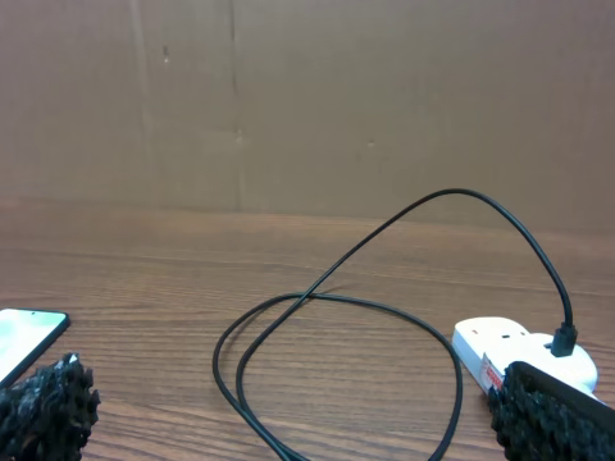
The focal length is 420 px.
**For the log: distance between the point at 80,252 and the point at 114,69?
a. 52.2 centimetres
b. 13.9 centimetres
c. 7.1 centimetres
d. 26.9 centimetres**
d. 26.9 centimetres

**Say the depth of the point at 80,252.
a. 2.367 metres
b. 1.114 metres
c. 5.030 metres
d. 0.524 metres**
d. 0.524 metres

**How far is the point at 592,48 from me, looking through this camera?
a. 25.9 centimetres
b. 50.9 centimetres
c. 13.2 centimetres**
b. 50.9 centimetres

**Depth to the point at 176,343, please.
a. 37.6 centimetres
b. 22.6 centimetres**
a. 37.6 centimetres

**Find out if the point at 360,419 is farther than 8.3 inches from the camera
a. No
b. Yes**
b. Yes

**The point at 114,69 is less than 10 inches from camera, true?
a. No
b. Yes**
a. No

